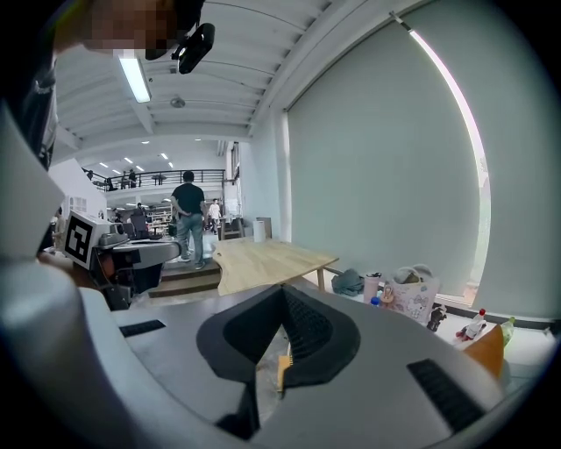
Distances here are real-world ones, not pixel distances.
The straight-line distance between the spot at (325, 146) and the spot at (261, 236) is 1.20m.
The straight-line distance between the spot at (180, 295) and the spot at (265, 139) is 2.67m.
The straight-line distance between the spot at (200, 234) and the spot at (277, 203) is 1.45m.
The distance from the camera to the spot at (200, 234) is 2.04m.
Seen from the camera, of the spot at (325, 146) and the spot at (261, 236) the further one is the spot at (261, 236).
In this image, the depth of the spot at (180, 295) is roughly 1.49m.
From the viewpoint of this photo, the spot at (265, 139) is 1.88m away.
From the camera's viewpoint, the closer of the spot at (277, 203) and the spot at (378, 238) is the spot at (378, 238).
